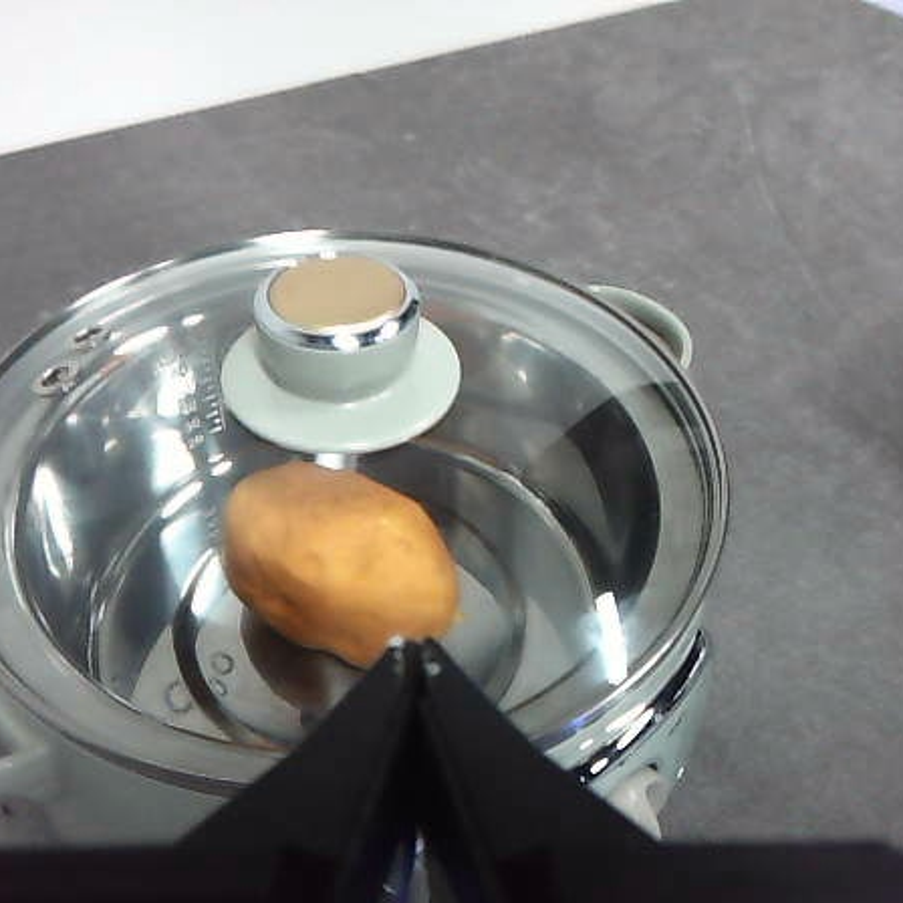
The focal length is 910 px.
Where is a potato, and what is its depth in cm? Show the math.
Pixel: (339, 559)
Endpoints: (225, 506), (452, 620)
Size in pixels = √((452 - 225)² + (620 - 506)²) = 254 px
Real size ≈ 8.8 cm
Distance from the camera = focal length × real size / size in pixels = 910 × 8.8 / 254 = 31.5 cm
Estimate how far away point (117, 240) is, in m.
0.618
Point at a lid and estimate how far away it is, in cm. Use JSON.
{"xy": [607, 478], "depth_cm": 33.6}
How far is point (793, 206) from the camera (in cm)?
65.0
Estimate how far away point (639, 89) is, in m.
0.781
